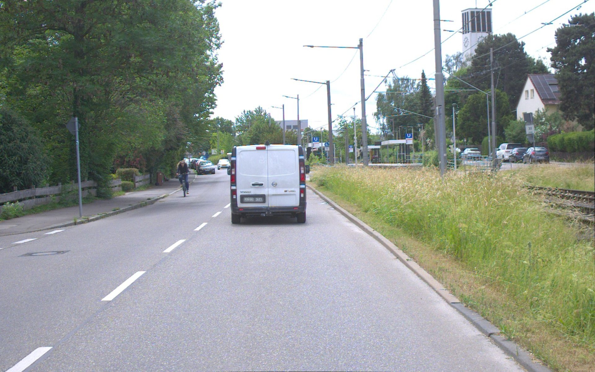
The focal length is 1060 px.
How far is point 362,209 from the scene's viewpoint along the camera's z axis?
29.7 metres

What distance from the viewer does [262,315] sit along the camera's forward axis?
10446 millimetres

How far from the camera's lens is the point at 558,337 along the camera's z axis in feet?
28.8

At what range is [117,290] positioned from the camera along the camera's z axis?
12.6 meters

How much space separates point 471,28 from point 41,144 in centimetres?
1697

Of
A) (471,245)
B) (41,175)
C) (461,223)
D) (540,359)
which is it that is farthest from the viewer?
(41,175)

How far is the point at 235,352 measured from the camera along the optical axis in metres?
8.42

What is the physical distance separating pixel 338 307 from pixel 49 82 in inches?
1239

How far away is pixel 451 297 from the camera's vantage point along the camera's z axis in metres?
11.4

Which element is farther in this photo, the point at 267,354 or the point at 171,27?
the point at 171,27

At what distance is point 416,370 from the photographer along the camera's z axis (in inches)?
305

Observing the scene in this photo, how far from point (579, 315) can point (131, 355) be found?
380 cm

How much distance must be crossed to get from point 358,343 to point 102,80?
121ft

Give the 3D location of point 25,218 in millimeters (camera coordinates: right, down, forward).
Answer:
(-7762, 1019, 30530)

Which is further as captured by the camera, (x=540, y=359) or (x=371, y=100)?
(x=371, y=100)

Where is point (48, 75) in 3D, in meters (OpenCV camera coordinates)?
(-9.89, -4.24, 42.58)

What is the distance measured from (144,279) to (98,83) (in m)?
27.0

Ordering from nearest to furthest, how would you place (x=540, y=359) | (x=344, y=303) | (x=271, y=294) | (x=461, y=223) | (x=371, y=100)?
(x=540, y=359), (x=344, y=303), (x=271, y=294), (x=461, y=223), (x=371, y=100)

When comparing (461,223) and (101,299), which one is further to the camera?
(461,223)

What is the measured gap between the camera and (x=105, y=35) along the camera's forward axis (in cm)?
4539

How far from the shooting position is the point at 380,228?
21.7 meters

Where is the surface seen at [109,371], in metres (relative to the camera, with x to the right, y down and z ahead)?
(-1.35, 1.36, 7.68)

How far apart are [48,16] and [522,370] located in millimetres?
41690
